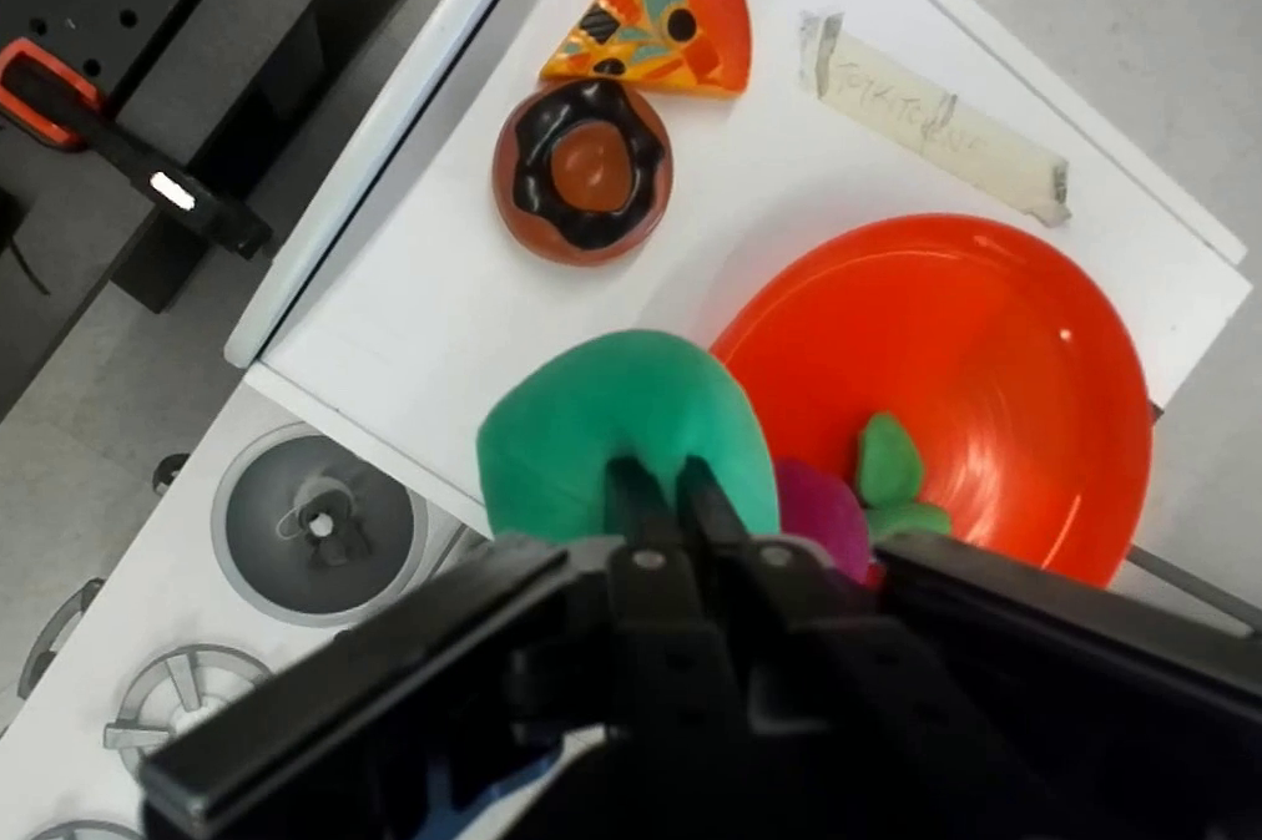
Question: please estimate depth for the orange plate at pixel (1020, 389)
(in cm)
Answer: The depth is 34.7 cm.

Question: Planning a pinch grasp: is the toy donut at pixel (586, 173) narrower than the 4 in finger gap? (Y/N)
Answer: Y

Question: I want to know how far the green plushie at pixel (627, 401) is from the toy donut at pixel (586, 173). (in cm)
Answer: It comes to 14.0 cm.

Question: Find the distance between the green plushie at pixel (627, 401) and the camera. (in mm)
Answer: 174 mm or so.

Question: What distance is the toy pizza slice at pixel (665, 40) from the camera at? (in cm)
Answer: The toy pizza slice at pixel (665, 40) sits about 29.5 cm away.

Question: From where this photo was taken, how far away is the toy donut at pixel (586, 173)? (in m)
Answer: Maybe 0.292 m.

